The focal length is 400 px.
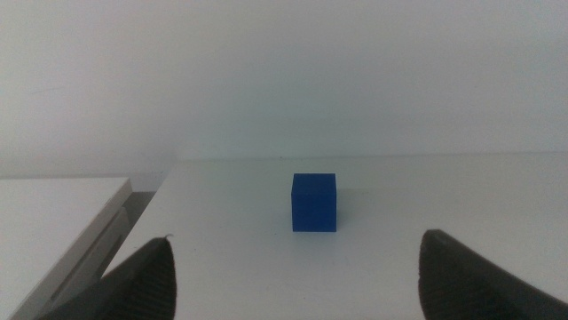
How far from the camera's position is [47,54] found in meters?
0.579

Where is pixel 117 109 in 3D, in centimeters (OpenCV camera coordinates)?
(-25.2, -7.7, 61.3)

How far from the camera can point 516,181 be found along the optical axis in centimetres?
54.0

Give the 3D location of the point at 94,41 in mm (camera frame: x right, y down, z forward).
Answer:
(-266, -167, 569)

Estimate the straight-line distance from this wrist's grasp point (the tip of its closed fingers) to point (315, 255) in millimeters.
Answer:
306

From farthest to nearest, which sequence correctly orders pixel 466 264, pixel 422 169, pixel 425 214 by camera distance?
pixel 422 169 → pixel 425 214 → pixel 466 264

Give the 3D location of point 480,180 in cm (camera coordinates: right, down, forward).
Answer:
(26.7, 2.8, 54.7)

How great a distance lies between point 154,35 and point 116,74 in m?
0.085

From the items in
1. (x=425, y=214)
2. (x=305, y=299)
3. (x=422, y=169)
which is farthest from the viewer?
(x=422, y=169)

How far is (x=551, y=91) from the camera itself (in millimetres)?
576

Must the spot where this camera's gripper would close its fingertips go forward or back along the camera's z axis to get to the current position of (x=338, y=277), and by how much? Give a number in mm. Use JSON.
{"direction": "forward", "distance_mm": 266}

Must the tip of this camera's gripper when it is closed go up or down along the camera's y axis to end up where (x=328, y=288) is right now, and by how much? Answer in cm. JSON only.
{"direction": "down", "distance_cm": 8.7}

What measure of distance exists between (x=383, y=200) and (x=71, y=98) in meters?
0.479

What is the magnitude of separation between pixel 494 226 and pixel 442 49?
0.251 m

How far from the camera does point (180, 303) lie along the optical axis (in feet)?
1.189

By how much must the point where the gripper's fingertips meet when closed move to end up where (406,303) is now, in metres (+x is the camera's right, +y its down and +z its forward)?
(0.103, 0.094, 0.234)

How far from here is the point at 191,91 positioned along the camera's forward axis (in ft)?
1.955

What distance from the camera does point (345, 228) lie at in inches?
18.03

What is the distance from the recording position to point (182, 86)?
23.37 inches

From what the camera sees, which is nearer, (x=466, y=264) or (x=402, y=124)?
(x=466, y=264)

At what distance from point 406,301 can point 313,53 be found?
0.352 metres

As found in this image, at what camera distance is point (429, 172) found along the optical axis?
0.575 metres

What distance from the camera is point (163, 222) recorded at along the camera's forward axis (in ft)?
1.594

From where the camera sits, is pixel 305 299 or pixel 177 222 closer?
pixel 305 299

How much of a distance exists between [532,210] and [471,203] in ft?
0.213

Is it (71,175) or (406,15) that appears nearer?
(406,15)

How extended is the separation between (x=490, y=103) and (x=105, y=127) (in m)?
0.579
